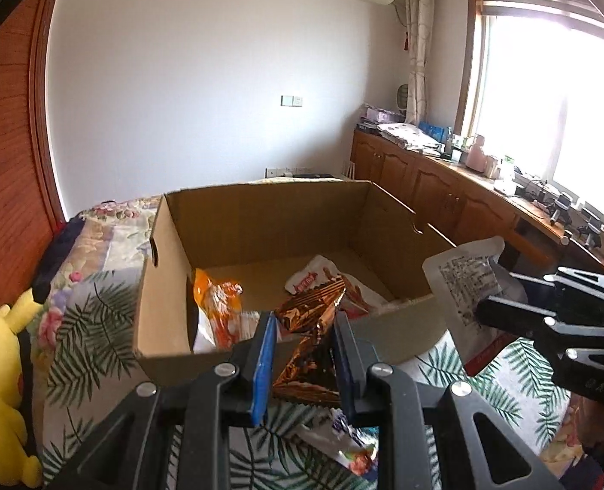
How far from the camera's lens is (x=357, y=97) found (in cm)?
195.3

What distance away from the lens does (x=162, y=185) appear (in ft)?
5.886

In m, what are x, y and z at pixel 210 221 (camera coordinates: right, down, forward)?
(-0.123, -0.032, 0.337)

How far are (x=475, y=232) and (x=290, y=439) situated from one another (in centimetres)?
140.8

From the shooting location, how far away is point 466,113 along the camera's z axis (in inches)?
56.79

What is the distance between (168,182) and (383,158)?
164.2 centimetres

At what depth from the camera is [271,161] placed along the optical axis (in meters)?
2.044

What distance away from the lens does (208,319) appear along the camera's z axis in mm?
270

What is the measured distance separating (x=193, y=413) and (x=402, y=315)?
166 millimetres

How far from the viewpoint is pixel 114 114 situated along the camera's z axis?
133.7 cm

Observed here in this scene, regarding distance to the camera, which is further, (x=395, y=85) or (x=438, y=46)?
(x=395, y=85)

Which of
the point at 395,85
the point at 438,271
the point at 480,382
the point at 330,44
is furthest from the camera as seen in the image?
the point at 395,85

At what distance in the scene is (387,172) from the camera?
183.5 centimetres

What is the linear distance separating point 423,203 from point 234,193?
4.977ft

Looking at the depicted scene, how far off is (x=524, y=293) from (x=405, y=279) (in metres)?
0.211

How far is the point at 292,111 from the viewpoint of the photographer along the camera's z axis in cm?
185.9

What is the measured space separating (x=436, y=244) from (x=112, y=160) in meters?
2.087

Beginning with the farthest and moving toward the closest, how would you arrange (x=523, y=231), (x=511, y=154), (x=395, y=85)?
(x=395, y=85) > (x=511, y=154) > (x=523, y=231)

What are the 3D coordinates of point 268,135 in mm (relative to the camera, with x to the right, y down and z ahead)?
(-262, -848, 1903)

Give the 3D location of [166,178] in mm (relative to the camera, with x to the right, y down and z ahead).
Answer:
(-1031, -515, 1781)

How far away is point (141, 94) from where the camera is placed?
1352 mm

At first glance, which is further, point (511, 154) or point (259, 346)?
point (511, 154)

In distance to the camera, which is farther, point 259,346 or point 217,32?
point 217,32
